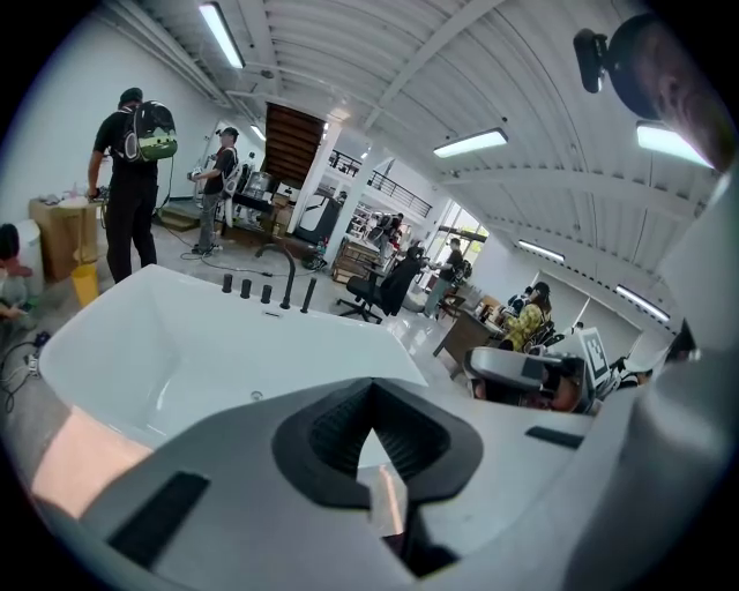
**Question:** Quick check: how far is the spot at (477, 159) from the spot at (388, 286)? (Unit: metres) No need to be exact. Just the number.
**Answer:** 2.4

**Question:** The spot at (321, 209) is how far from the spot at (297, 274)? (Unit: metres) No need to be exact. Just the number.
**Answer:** 1.5

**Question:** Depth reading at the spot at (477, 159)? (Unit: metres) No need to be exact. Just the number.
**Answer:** 2.0

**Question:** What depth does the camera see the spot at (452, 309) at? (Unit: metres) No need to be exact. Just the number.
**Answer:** 3.8

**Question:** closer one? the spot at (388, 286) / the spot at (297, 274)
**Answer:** spot at (388, 286)

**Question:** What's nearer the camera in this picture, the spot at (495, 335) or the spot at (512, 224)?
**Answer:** spot at (495, 335)

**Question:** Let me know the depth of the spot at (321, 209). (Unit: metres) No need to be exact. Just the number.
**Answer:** 3.1

